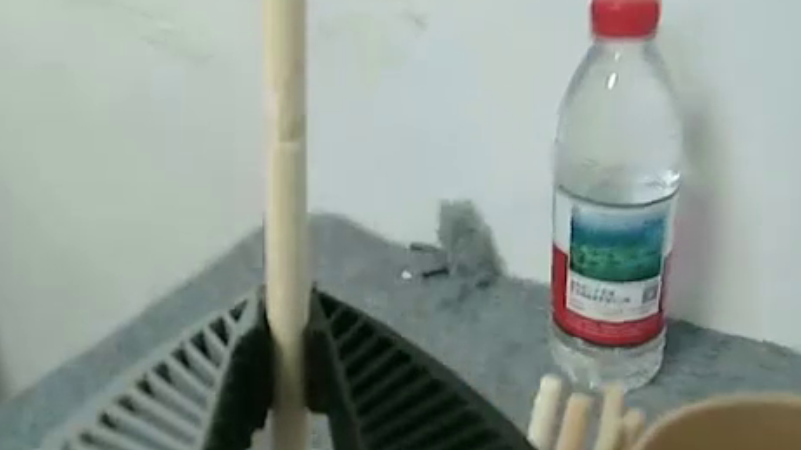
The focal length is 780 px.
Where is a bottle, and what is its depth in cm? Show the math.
Pixel: (617, 143)
Endpoints: (554, 187), (675, 190)
Apparent size = √((675 - 554)² + (190 - 187)²) = 121 px
Actual size ≈ 5.9 cm
Depth = focal length · actual size / apparent size = 780 · 5.9 / 121 = 38.0 cm
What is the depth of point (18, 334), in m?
1.08
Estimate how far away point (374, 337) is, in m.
0.11
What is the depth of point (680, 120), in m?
0.40
